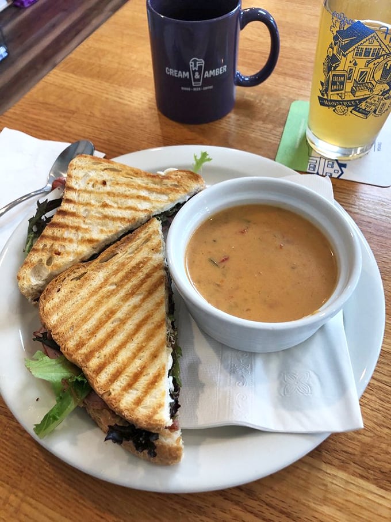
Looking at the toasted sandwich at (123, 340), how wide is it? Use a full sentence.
The toasted sandwich at (123, 340) measures 9.5 centimetres across.
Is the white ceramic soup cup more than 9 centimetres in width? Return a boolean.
true
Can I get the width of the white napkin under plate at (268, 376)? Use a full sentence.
The real width of the white napkin under plate at (268, 376) is roughly 9.9 centimetres.
